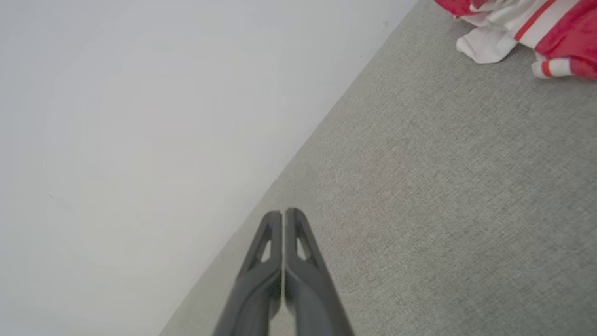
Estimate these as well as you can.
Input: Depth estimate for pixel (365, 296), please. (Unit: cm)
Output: 22.8 cm
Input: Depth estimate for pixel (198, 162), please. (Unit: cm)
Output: 66.4 cm
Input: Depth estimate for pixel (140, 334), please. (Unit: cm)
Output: 89.9 cm
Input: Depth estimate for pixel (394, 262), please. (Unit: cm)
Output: 22.3 cm
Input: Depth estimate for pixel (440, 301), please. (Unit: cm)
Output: 18.8 cm
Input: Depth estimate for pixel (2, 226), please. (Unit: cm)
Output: 67.2 cm
